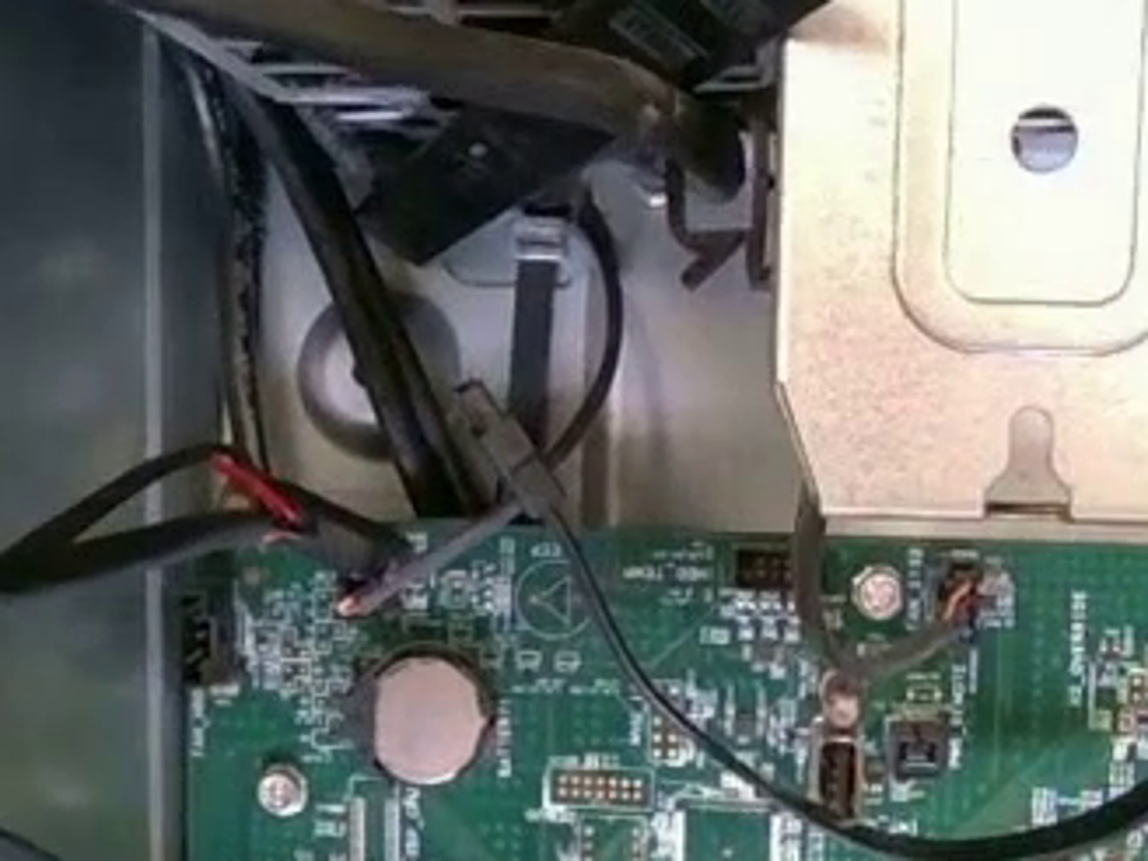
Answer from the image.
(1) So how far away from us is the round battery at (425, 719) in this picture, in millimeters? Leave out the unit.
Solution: 218
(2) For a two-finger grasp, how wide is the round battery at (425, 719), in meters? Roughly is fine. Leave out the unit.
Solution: 0.02
